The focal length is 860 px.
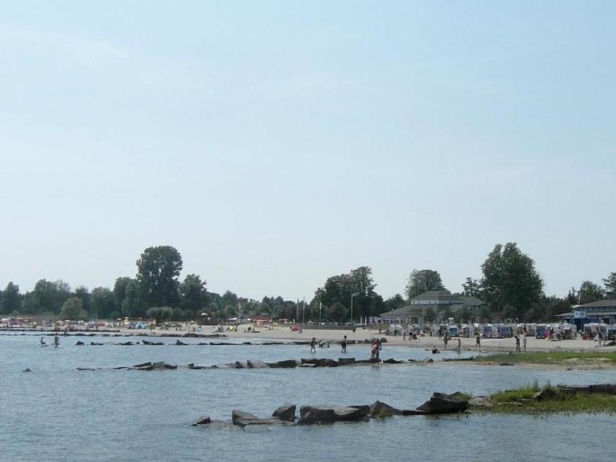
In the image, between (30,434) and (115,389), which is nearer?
(30,434)

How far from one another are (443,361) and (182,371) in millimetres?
18373

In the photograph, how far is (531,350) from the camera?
72.1 metres

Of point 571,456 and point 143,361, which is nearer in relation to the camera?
point 571,456

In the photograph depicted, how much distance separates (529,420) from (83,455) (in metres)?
13.1

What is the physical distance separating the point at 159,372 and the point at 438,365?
18370 millimetres

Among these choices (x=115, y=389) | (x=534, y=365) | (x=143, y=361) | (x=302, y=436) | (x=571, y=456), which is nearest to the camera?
(x=571, y=456)

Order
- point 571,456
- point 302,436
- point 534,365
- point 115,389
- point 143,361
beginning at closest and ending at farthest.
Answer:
1. point 571,456
2. point 302,436
3. point 115,389
4. point 534,365
5. point 143,361

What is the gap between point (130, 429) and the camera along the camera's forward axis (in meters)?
29.0

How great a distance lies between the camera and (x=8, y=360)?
2994 inches

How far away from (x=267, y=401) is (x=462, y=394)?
960 cm

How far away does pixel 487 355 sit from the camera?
65.6m

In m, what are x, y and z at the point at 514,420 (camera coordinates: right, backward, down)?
(6.41, -26.39, 5.89)

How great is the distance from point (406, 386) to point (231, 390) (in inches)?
339

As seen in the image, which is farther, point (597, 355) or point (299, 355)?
point (299, 355)

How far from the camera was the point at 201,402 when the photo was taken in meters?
37.1

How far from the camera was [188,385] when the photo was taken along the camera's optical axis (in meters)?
46.2

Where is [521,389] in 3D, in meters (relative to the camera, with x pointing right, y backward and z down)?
(8.03, -31.94, 5.97)

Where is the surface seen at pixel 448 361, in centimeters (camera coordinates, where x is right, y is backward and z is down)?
(998, -6071, 928)

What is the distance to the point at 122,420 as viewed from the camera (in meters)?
31.7

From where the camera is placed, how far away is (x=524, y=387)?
34.1 m

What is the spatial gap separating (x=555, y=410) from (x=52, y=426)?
17.0 metres

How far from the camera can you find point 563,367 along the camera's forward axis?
4993cm
